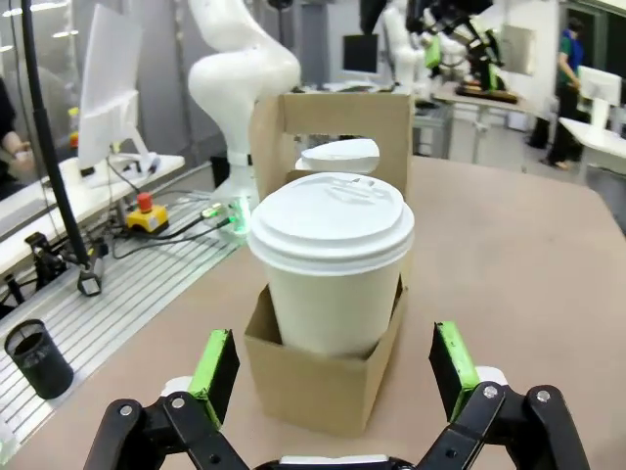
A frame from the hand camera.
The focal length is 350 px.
Can you tell how far the carrier located at (313, 387) is from the camera? A rough figure will do. Reply in plain English.
Answer: The carrier located at (313, 387) lies at roughly 218 millimetres from the camera.
Depth of the red stop button located at (145, 202) from the viewer? A rough figure will do. Reply in plain English.
Answer: The range from the camera to the red stop button located at (145, 202) is 801 millimetres.
Point (231, 211) closer than 400 millimetres to the lens? (yes/no)
Answer: no
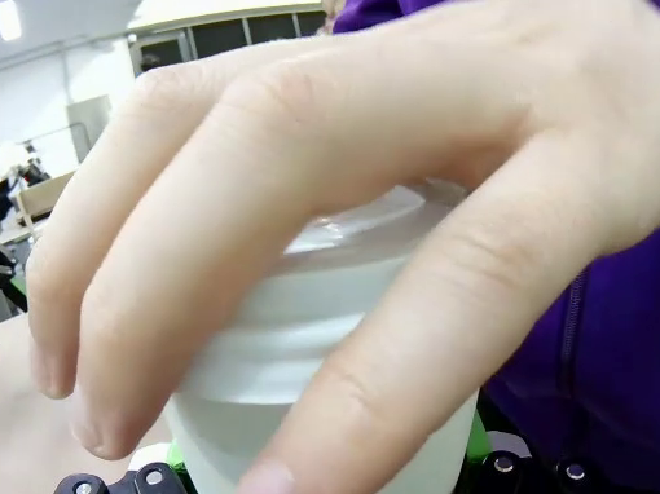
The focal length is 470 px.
Can you tell how far point (13, 101) is from the camera? A rough figure will do. Reply in plain English.
Answer: Point (13, 101) lies at roughly 4826 millimetres from the camera.
Depth of point (128, 0) from the viewer? A rough figure will do. Reply in plain English.
Answer: The range from the camera to point (128, 0) is 4244 millimetres.
Point (207, 179) closer than 30 millimetres to the lens? (yes/no)
Answer: no
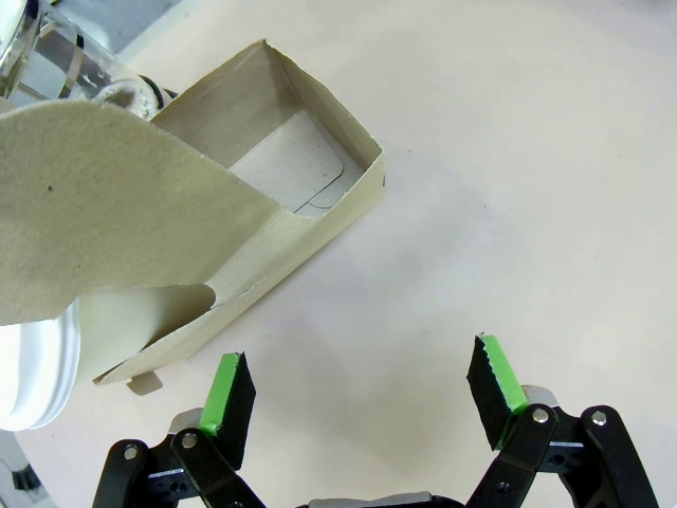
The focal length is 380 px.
Can you tell how far point (571, 237) is from the camera? A rough figure will do. Reply in plain English.
Answer: Point (571, 237) lies at roughly 223 millimetres from the camera.
Depth of point (586, 346) from the viewer? A rough figure will do. Reply in plain English.
Answer: The range from the camera to point (586, 346) is 216 millimetres.
Point (323, 286) closer than 120 millimetres to the lens? (yes/no)
Answer: no
